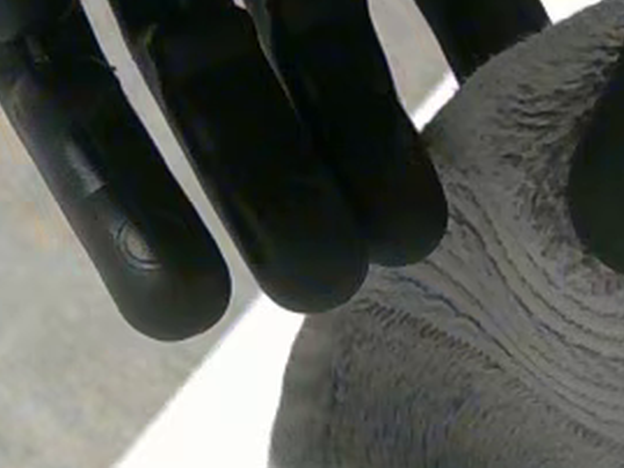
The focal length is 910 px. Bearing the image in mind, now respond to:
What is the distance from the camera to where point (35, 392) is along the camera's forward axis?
682mm

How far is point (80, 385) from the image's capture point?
27.10 inches

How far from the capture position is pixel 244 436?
1.654 ft

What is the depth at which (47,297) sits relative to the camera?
676mm
